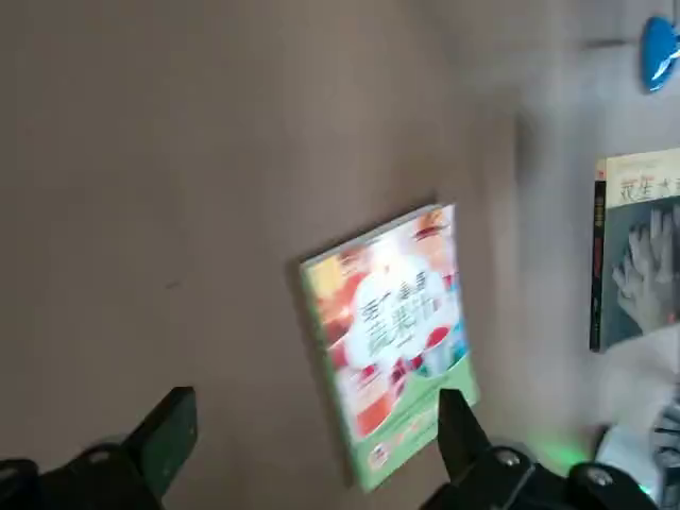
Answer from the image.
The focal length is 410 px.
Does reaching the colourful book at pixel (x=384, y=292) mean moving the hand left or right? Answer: right
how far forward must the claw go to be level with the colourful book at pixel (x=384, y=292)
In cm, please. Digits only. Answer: 23
